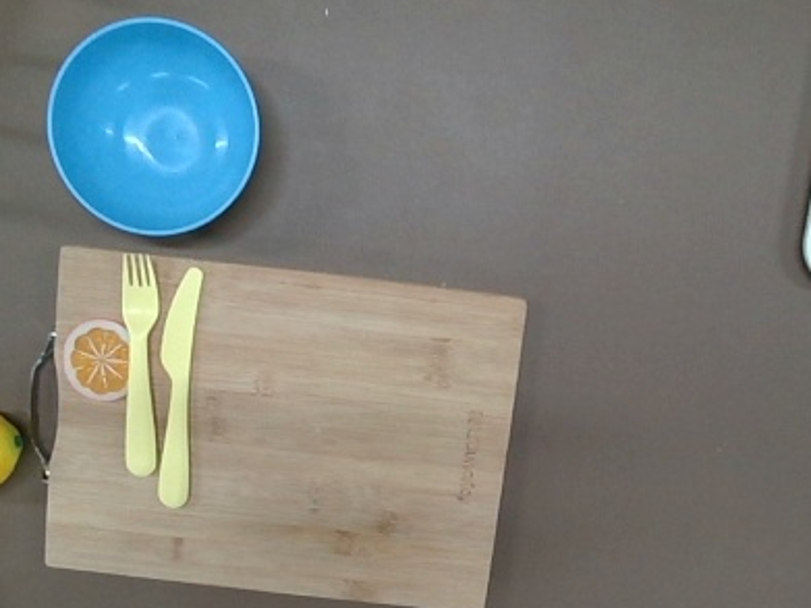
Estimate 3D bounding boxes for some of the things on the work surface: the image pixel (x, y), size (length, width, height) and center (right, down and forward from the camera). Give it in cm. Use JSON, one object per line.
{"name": "blue bowl", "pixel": [154, 127], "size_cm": [13.4, 12.8, 4.7], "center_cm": [-16.3, -11.5, 54.6]}

